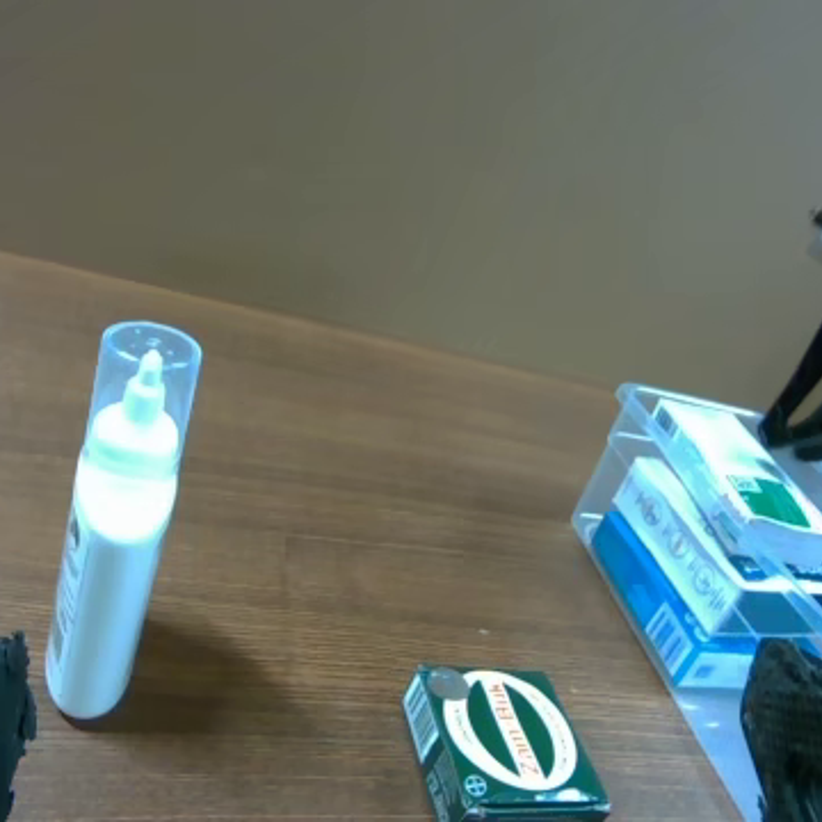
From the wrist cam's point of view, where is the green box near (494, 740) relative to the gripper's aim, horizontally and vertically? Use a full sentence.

The end effector points straight at the green box after shifting 3.9 cm right and 16.4 cm down.

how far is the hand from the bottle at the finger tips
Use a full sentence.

From the end effector fingertips to the bottle it is 14.7 cm.

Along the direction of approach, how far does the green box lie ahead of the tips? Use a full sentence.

Projected onto the approach axis, the distance from the fingertips to the green box comes to 12.7 cm.

